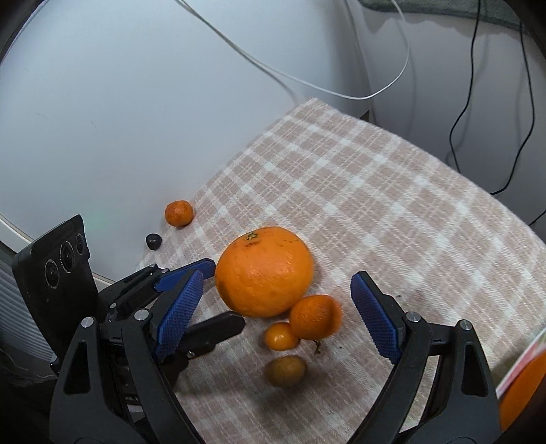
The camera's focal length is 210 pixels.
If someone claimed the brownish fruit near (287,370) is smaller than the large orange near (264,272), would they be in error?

no

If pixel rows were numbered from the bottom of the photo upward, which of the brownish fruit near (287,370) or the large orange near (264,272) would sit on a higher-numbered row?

the large orange

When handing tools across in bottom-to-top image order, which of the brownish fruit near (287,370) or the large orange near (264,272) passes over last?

the large orange

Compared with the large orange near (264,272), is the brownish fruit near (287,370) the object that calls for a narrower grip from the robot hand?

yes

